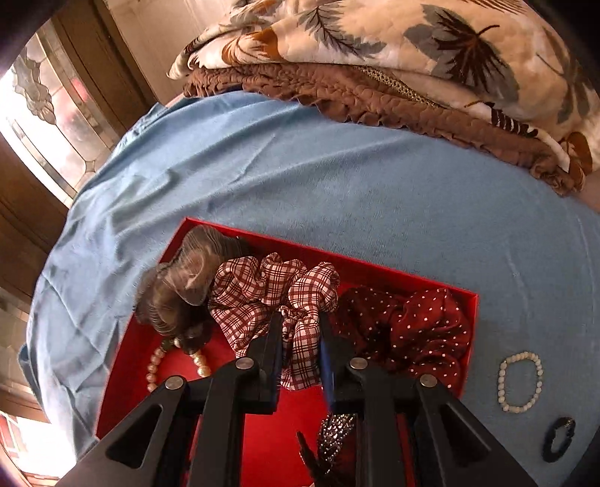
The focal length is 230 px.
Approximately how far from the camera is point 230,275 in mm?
117

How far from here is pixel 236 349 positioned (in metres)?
0.120

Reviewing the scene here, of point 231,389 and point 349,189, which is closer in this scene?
point 231,389

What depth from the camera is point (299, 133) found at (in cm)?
27.1

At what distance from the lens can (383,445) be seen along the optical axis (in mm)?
39

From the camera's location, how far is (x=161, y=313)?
108 mm

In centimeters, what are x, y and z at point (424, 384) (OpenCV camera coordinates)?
(4.2, 4.2, 5.9)

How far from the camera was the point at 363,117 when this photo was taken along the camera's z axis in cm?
26.1

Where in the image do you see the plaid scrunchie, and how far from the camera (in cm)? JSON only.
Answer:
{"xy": [277, 292], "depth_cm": 12.3}

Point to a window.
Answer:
(33, 112)

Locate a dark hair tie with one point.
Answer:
(558, 438)

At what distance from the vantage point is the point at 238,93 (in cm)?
30.3

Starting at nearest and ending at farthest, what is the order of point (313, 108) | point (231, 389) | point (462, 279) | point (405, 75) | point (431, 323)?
1. point (231, 389)
2. point (431, 323)
3. point (462, 279)
4. point (405, 75)
5. point (313, 108)

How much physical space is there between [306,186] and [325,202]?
2.7 centimetres

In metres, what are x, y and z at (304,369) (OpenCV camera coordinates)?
(0.004, 0.053, 0.101)

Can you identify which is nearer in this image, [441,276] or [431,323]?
[431,323]

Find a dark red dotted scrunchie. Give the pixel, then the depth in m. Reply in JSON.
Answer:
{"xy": [409, 326], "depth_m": 0.111}

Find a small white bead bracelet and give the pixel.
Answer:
(519, 381)

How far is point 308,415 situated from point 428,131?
336 millimetres

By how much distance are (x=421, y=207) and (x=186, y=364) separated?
9.59 inches

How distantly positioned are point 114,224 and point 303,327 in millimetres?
286

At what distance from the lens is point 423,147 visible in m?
0.226
